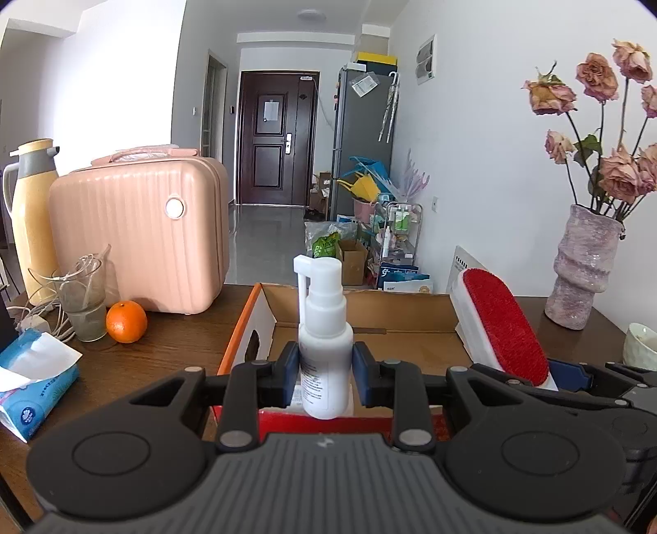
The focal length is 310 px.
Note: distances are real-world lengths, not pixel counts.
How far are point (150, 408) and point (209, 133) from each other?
396.8cm

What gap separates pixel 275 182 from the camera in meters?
4.526

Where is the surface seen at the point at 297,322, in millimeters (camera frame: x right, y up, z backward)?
(-42, -71, -448)

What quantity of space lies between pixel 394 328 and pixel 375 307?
5.1 cm

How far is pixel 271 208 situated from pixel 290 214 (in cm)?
44.1

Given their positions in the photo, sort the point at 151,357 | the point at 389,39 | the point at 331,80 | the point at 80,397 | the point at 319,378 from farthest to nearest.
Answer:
1. the point at 331,80
2. the point at 389,39
3. the point at 151,357
4. the point at 80,397
5. the point at 319,378

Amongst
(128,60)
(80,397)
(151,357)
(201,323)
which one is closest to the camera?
(80,397)

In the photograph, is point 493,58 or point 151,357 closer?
point 151,357

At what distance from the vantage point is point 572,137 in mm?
642

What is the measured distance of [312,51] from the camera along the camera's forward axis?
364.6 cm

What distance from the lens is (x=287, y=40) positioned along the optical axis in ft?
11.126

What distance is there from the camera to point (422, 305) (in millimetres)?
442

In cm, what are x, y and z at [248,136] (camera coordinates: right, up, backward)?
(-118.3, 207.6, -421.5)

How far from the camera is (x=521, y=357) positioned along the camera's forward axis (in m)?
0.167

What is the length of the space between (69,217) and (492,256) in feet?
4.487

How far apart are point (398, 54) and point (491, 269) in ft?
8.317

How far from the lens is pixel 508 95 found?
0.939 meters

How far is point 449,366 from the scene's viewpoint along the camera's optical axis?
0.388 m

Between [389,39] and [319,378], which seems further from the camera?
[389,39]

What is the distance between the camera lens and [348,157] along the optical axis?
2.765 meters

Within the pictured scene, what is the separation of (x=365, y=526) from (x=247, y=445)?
3.2cm

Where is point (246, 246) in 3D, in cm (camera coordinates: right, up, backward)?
(-80.3, 27.7, -302.7)
